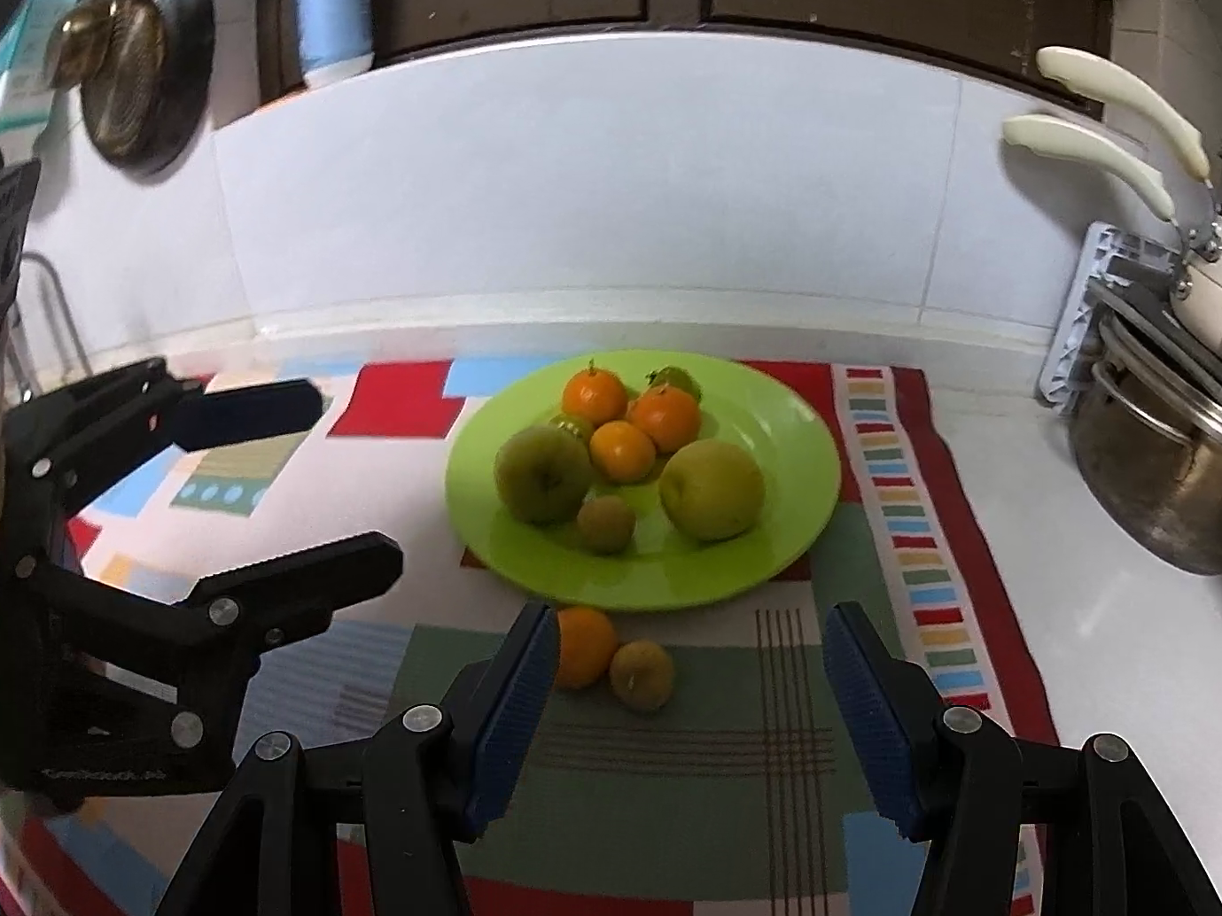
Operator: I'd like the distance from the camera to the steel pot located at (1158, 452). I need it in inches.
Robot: 9.8 inches
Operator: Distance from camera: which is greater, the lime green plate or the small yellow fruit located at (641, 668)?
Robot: the lime green plate
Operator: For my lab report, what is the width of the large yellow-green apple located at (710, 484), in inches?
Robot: 1.9 inches
